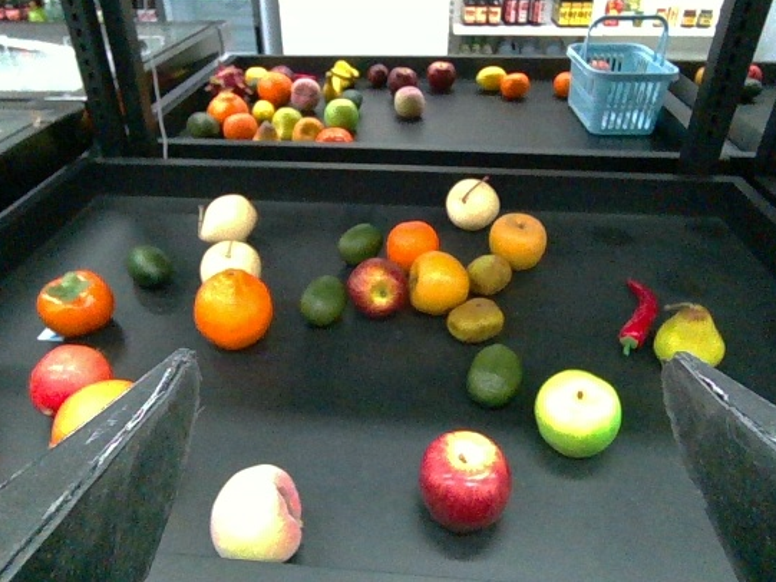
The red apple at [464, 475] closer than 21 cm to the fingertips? No.
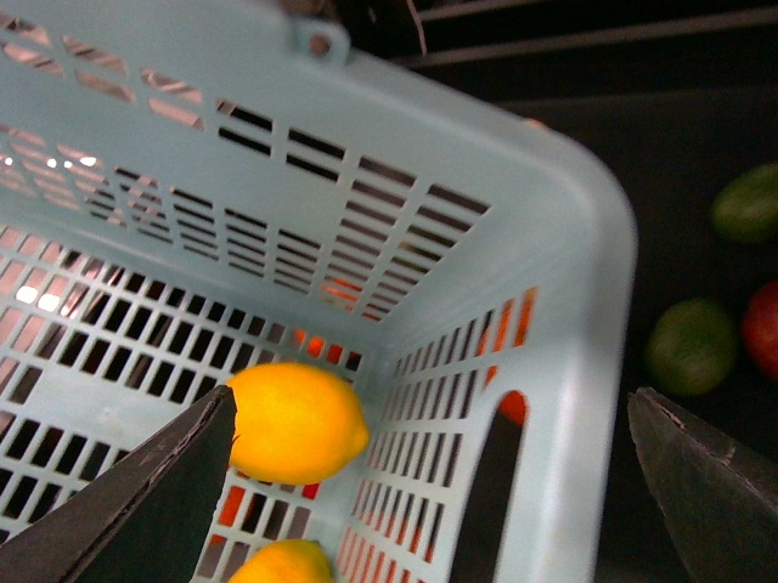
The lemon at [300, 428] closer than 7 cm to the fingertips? No.
